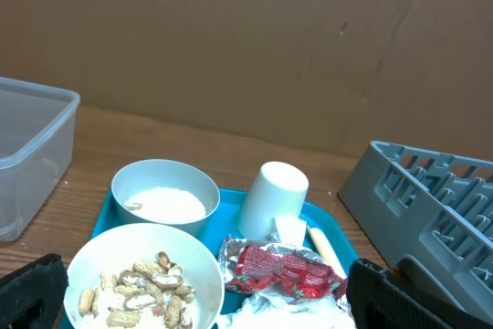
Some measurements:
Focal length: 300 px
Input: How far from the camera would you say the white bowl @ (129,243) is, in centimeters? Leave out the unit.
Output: 26.7
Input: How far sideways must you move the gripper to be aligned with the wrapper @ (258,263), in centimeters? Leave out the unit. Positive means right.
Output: 4.2
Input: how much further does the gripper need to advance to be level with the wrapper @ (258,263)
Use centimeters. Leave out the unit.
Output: 11.1
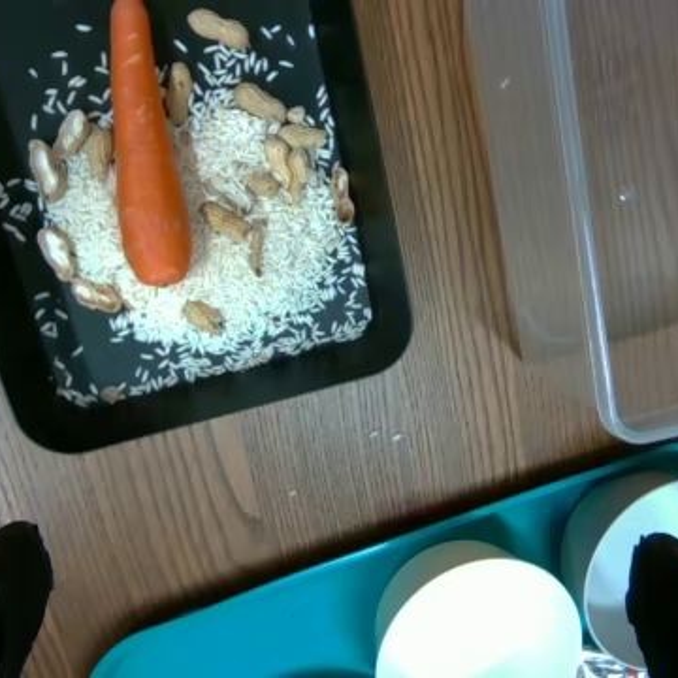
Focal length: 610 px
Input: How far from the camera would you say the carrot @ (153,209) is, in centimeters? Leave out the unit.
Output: 26.9
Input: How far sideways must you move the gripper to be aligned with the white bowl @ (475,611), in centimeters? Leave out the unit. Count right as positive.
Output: 7.6
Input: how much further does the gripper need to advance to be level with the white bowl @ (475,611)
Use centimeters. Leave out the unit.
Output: 16.9
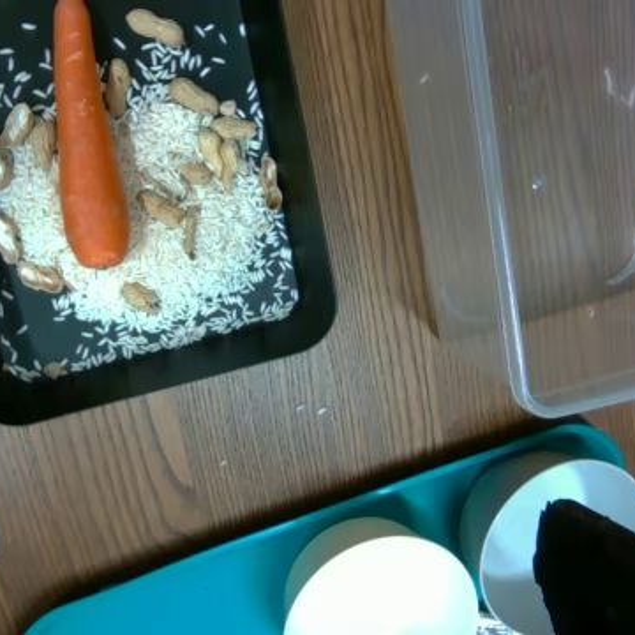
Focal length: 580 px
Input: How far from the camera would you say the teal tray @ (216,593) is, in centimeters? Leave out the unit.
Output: 35.3
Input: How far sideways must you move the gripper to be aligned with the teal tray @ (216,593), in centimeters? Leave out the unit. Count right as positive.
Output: -3.1
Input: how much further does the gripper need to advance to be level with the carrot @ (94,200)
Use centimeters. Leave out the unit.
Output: 19.4
